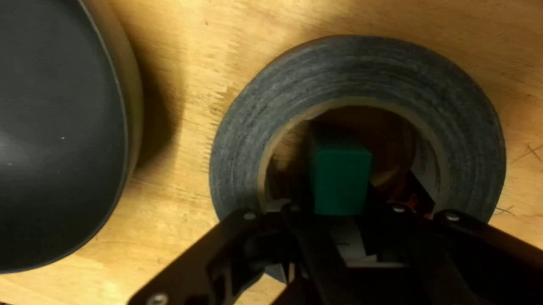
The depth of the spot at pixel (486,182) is 134 millimeters.
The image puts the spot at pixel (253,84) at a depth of 126 millimeters.
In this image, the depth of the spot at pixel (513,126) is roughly 170 millimeters.
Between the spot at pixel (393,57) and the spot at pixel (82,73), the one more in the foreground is the spot at pixel (393,57).
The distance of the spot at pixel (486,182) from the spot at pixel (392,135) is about 55 millimeters.
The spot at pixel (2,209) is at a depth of 187 millimeters.
